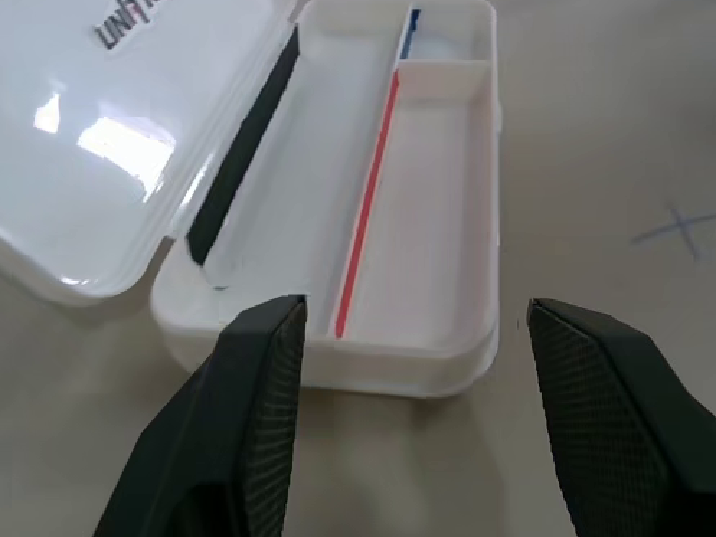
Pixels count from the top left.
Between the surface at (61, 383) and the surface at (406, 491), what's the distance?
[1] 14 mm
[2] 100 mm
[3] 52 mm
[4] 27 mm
2
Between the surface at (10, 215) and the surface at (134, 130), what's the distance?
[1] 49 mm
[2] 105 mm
1
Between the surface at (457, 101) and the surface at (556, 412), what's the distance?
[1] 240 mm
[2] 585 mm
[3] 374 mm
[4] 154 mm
4
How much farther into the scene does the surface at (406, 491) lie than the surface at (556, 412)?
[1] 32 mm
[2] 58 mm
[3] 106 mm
1
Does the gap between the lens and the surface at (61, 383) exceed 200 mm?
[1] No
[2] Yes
1
